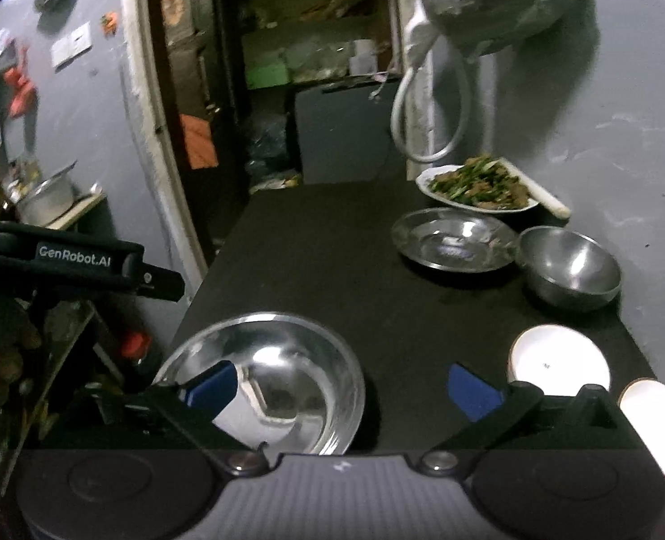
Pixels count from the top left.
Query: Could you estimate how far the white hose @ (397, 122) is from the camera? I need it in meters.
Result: About 0.644 m
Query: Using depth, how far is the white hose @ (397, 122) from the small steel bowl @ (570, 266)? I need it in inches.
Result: About 18.8 in
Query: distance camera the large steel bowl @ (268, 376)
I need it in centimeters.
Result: About 25.3 cm
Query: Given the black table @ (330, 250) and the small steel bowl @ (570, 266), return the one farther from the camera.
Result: The black table
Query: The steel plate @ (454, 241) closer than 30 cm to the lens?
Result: No
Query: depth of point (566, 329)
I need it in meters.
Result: About 0.220 m
